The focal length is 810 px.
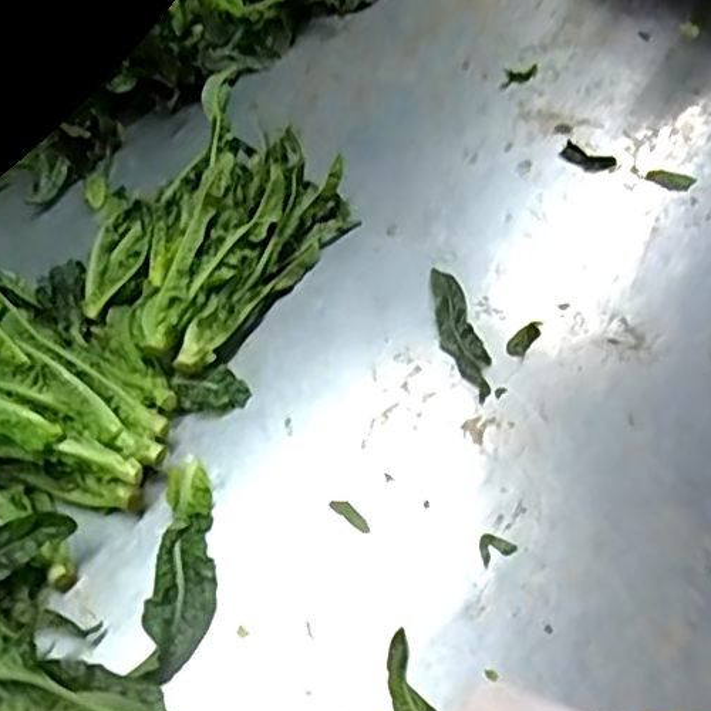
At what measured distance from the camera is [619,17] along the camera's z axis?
872 mm

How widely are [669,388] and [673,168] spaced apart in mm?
248

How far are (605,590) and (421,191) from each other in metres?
0.395

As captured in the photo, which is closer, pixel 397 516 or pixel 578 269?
pixel 397 516

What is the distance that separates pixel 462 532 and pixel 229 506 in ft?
0.529

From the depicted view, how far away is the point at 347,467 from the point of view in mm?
573

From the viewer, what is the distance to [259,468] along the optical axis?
578mm

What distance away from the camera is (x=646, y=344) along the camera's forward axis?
0.615 meters

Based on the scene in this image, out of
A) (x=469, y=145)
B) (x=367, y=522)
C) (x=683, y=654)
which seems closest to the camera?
(x=683, y=654)

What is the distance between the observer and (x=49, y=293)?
65.1 cm

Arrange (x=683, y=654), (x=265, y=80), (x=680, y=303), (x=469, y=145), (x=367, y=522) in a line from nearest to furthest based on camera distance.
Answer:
(x=683, y=654)
(x=367, y=522)
(x=680, y=303)
(x=469, y=145)
(x=265, y=80)

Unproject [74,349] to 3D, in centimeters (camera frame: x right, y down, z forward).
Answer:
(-20.7, -0.5, 60.2)

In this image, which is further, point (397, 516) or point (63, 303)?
point (63, 303)

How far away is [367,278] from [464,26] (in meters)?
0.377

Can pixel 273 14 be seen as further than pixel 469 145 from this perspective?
Yes

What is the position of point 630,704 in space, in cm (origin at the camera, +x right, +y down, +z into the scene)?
(15.9, 20.1, 45.8)

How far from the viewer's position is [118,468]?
54.7cm

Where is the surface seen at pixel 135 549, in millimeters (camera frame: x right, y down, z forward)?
(-148, 131, 548)

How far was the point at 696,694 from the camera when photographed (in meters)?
0.457

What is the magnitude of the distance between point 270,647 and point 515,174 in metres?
0.469

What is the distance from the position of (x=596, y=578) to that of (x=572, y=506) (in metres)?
0.051

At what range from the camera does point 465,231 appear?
70.8 centimetres

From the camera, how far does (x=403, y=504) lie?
21.68 inches
